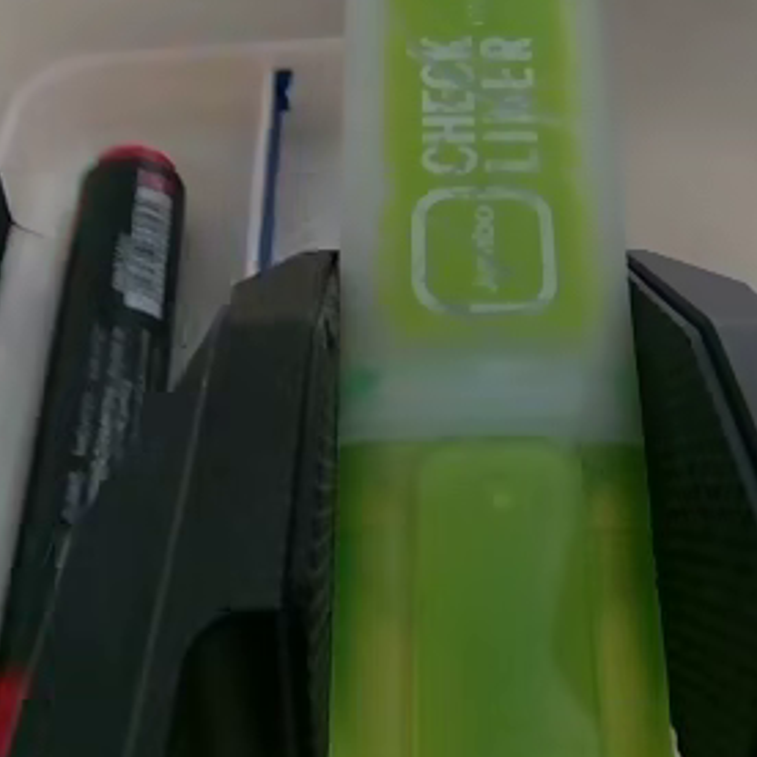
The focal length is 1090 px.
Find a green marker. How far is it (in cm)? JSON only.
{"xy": [500, 689], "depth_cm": 7.7}
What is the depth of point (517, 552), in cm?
8.0
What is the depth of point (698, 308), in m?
0.080
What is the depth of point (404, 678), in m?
0.078
